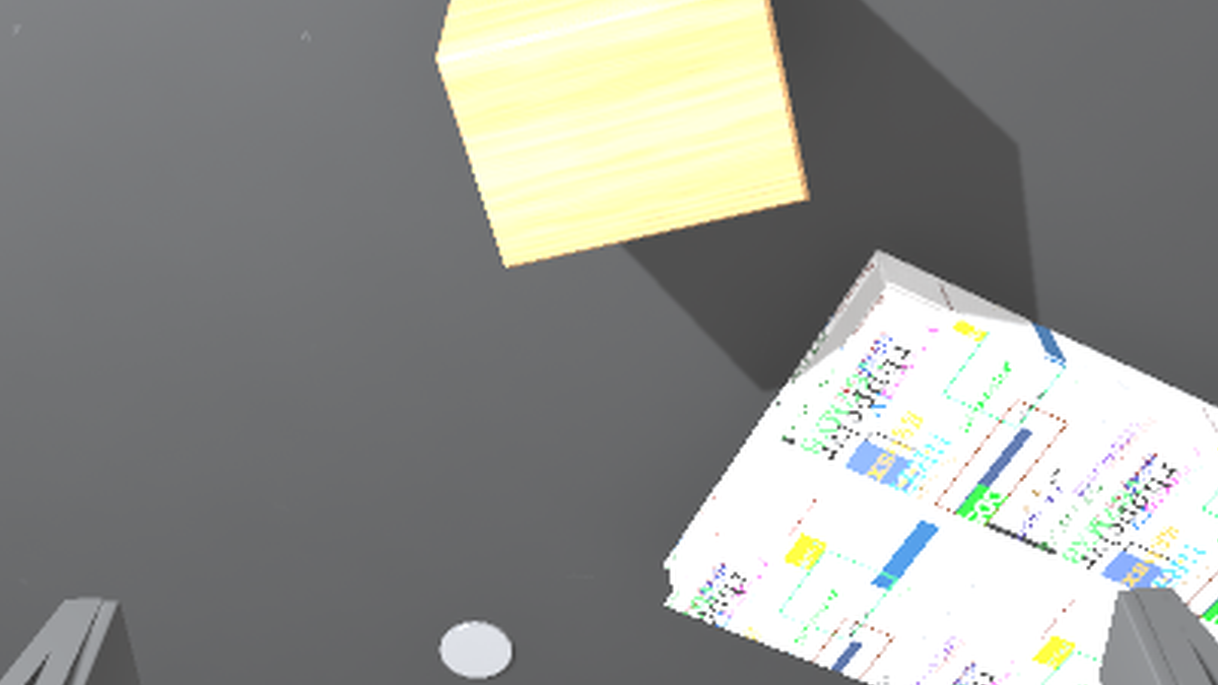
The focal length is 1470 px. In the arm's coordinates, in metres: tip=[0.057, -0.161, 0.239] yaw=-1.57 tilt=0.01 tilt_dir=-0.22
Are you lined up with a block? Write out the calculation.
Block: at (622, 80)
Going straight down, the gripper lands at: (607, 26)
Offset right in the picture: about 0.003 m
Offset up in the picture: about -0.012 m
Picture right, in the arm's axes = (cos(yaw), sin(yaw)) = (cos(-1.57), sin(-1.57)) = (0.001, -1.000)
Picture up, in the arm's axes = (-sin(yaw), cos(yaw)) = (1.000, 0.001)
Move = offset right * picture right + offset up * picture up = 0.003 * (0.001, -1.000) + (-0.012) * (1.000, 0.001) = (-0.012, -0.003) m
Goal = tip + move = (0.057, -0.161) + (-0.012, -0.003) = (0.045, -0.164) m
Length of the move = sqrt((-0.012)^2 + (-0.003)^2) = 0.012 m
Lined up (within 0.02 m)? 0.012 < 0.02, so yes
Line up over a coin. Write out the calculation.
Coin: at (476, 649)
Going straight down, the gripper lands at: (607, 26)
Offset right in the picture: about -0.048 m
Offset up in the picture: about -0.249 m
Picture right, in the arm's axes = (cos(yaw), sin(yaw)) = (cos(-1.57), sin(-1.57)) = (0.001, -1.000)
Picture up, in the arm's axes = (-sin(yaw), cos(yaw)) = (1.000, 0.001)
Move = offset right * picture right + offset up * picture up = -0.048 * (0.001, -1.000) + (-0.249) * (1.000, 0.001) = (-0.249, 0.048) m
Goal = tip + move = (0.057, -0.161) + (-0.249, 0.048) = (-0.192, -0.113) m
Length of the move = sqrt((-0.249)^2 + 0.048^2) = 0.254 m
Lined up to begin with (within 0.02 m)? 0.254 >= 0.02, so no
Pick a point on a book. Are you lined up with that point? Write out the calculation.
Book: at (1012, 516)
Going straight down, the gripper lands at: (607, 26)
Offset right in the picture: about 0.123 m
Offset up in the picture: about -0.179 m
Picture right, in the arm's axes = (cos(yaw), sin(yaw)) = (cos(-1.57), sin(-1.57)) = (0.001, -1.000)
Picture up, in the arm's axes = (-sin(yaw), cos(yaw)) = (1.000, 0.001)
Move = offset right * picture right + offset up * picture up = 0.123 * (0.001, -1.000) + (-0.179) * (1.000, 0.001) = (-0.179, -0.123) m
Goal = tip + move = (0.057, -0.161) + (-0.179, -0.123) = (-0.122, -0.284) m
Length of the move = sqrt((-0.179)^2 + (-0.123)^2) = 0.217 m
Lined up (within 0.02 m)? 0.217 >= 0.02, so no
